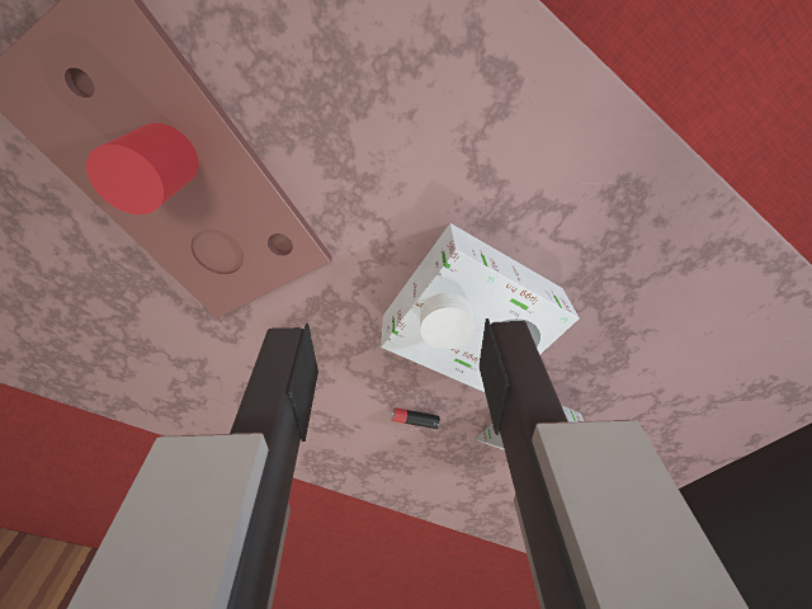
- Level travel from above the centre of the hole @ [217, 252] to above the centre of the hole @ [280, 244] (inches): 2in
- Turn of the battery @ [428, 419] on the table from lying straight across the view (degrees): 16 deg
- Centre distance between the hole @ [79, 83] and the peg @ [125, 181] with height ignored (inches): 2in
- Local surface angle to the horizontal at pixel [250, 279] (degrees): 0 deg
